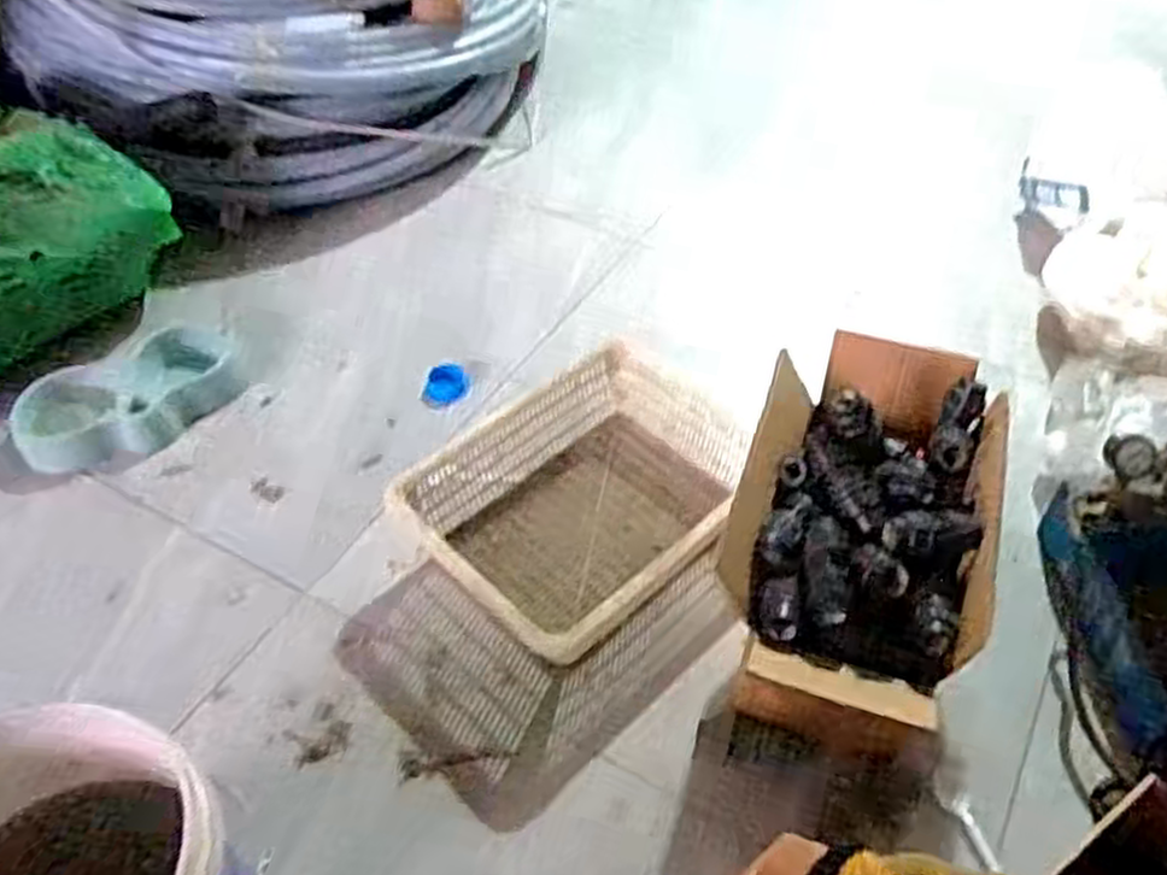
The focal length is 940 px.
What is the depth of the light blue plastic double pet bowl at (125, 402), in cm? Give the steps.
Opposite edges: (12, 449), (238, 357)
Actual size ≈ 33.4 cm
Size in pixels = √((238 - 12)² + (449 - 357)²) = 244 px
Distance = focal length · actual size / size in pixels = 940 · 33.4 / 244 = 128.7 cm
